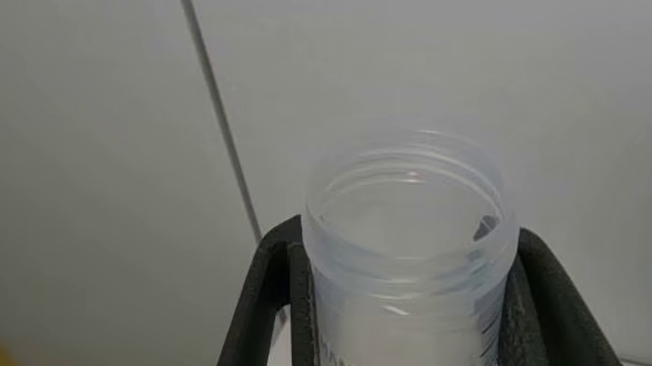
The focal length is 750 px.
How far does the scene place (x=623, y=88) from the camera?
0.312m

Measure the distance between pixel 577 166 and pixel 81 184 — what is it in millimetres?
349

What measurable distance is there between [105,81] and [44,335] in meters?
0.464

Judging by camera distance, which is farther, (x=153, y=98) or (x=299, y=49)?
(x=153, y=98)

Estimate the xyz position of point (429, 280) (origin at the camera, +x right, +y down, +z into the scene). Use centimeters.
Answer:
(1.5, 1.4, 10.6)

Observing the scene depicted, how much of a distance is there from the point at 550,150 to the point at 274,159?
0.157 meters

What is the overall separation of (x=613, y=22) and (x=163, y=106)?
251 millimetres

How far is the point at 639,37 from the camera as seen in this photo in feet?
0.965

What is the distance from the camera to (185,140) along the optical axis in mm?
453

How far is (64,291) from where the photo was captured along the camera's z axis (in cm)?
70.4

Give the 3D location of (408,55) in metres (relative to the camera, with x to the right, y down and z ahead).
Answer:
(0.037, -0.056, 0.344)

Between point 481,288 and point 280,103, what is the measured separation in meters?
0.298

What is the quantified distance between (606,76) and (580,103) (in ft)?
0.058

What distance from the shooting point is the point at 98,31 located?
42.0 centimetres

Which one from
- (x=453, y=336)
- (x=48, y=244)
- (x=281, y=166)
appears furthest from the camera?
(x=48, y=244)

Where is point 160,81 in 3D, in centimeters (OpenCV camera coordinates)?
(-9.1, -5.5, 42.6)

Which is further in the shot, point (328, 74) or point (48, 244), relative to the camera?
point (48, 244)

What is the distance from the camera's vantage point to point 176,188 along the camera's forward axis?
1.616 feet

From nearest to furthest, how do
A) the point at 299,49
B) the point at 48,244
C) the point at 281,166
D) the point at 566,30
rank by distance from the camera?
the point at 566,30 → the point at 299,49 → the point at 281,166 → the point at 48,244

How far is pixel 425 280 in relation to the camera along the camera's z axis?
0.106 m

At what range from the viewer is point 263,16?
0.364m

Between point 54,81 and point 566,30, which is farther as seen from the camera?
point 54,81

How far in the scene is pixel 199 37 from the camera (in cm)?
39.7
